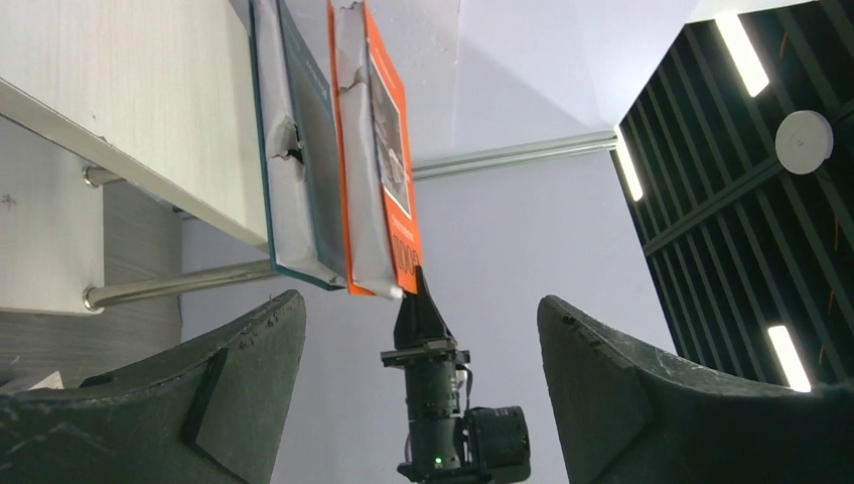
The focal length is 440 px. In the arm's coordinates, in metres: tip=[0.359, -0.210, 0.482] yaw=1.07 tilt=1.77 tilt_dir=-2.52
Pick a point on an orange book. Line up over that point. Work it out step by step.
Orange book: at (378, 189)
Going straight down, the gripper lands at: (68, 375)
Offset right in the image ≈ -0.120 m, ignoring height (the point only appears right of the landing spot because of the viewpoint)
Offset up in the image ≈ 0.183 m
Image right, in the arm's axes = (cos(yaw), sin(yaw)) = (cos(1.07), sin(1.07)) = (0.480, 0.877)
Image up, in the arm's axes = (-sin(yaw), cos(yaw)) = (-0.877, 0.480)
Move = offset right * image right + offset up * image up = -0.120 * (0.480, 0.877) + 0.183 * (-0.877, 0.480) = (-0.218, -0.017) m
New position = tip + move = (0.359, -0.210) + (-0.218, -0.017) = (0.141, -0.227) m
Distance to move = sqrt((-0.218)^2 + (-0.017)^2) = 0.219 m
Lined up to begin with (within 0.02 m)? 0.219 >= 0.02, so no
